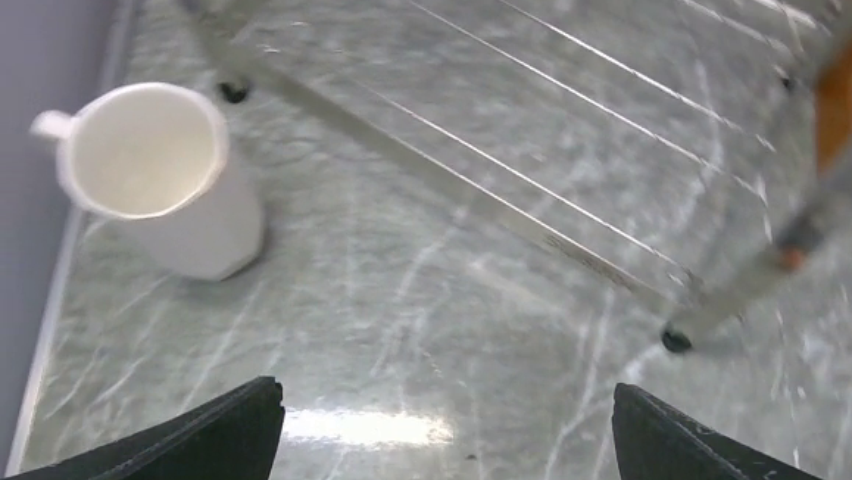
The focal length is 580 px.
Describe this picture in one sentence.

A white mug stands beside a metal rack with thin bars, with two dark gripper fingers showing at the bottom edge.

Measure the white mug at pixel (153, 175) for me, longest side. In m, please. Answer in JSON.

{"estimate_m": 0.123}

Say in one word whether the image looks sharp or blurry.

Blurry

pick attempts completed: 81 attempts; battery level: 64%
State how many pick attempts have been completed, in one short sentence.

81 pick attempts have been completed.

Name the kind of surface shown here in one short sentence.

It is a shiny grey surface with pale, marble-like veins.

